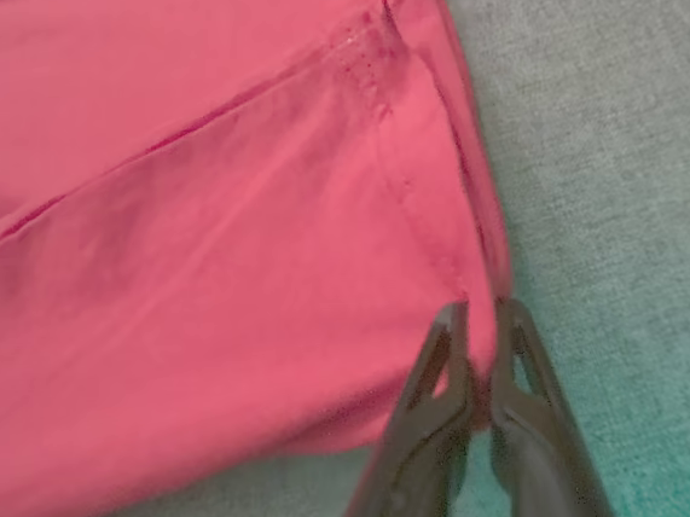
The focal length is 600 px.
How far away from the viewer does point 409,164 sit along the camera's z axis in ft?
0.39

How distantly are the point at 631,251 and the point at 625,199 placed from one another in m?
0.01

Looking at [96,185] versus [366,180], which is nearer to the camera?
[366,180]

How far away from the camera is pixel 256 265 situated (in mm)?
131

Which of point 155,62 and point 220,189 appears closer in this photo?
point 220,189

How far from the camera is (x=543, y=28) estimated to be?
144 millimetres

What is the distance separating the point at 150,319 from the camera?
0.14 m

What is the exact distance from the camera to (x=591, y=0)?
0.14 metres

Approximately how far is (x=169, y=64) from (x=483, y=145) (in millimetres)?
99

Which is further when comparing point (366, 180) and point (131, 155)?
point (131, 155)

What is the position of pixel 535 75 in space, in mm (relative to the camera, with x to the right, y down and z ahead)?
(46, -44, 138)

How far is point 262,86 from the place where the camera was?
0.15m

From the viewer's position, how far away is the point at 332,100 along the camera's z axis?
14.0 centimetres

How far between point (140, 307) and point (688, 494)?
116mm

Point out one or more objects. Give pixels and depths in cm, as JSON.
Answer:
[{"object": "garment", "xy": [123, 152], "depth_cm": 15.9}]

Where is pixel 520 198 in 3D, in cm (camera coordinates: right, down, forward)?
(3.8, -1.3, 12.5)

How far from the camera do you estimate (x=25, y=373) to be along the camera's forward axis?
0.481 feet

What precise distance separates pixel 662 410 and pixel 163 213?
11.6 centimetres
